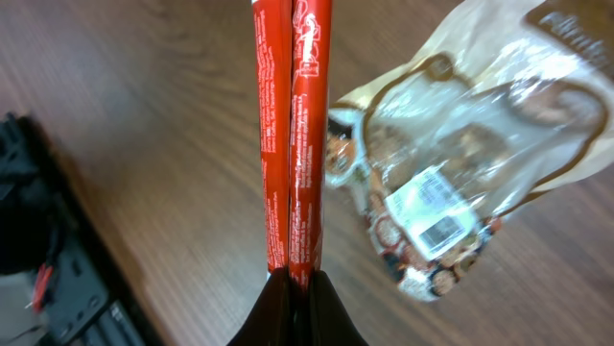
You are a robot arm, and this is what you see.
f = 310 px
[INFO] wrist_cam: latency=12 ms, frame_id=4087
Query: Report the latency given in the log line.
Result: 12 ms
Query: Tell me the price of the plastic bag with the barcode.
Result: I can't tell its price from the photo.
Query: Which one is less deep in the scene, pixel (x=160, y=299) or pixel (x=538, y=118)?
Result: pixel (x=538, y=118)
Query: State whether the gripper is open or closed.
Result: The gripper looks closed, with its two red fingers together.
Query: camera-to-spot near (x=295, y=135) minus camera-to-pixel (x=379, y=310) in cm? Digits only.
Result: -14.6
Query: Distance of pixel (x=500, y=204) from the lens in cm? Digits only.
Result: 19.1
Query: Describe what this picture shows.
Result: Two red gripper fingers reach over a brown wood-look surface beside a crumpled, partly clear plastic bag with a white barcode label, with a black object at the left edge.
